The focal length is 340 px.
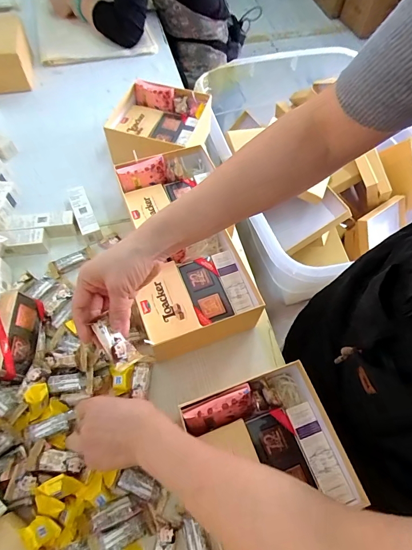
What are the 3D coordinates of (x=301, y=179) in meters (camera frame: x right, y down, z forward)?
(0.097, -0.097, 0.345)

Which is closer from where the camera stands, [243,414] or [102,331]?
[102,331]

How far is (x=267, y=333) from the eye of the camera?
0.539 m

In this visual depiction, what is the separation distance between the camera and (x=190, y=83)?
3.895ft

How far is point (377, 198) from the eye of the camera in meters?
0.816

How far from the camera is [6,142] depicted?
2.335 ft

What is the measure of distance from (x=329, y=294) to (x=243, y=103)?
697 mm

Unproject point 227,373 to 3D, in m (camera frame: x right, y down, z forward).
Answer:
(0.033, 0.152, 0.521)

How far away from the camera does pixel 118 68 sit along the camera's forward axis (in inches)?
35.44

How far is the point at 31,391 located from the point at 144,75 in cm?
83.6

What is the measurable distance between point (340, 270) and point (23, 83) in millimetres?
879

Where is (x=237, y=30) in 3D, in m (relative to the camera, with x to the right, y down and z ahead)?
(0.112, -0.874, 1.209)

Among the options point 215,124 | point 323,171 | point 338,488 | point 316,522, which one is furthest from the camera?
point 215,124

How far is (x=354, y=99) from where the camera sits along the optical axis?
0.274m

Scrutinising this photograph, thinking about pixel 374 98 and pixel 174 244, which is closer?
pixel 374 98

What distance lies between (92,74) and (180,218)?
0.768 meters

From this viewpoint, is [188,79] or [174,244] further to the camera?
[188,79]

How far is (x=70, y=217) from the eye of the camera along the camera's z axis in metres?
0.604

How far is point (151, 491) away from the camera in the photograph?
0.427m

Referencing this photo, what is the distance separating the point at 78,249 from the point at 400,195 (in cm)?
77.3

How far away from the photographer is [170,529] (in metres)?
0.407

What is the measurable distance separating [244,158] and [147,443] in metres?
0.297

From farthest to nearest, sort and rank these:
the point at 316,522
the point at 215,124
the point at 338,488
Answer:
the point at 215,124, the point at 338,488, the point at 316,522
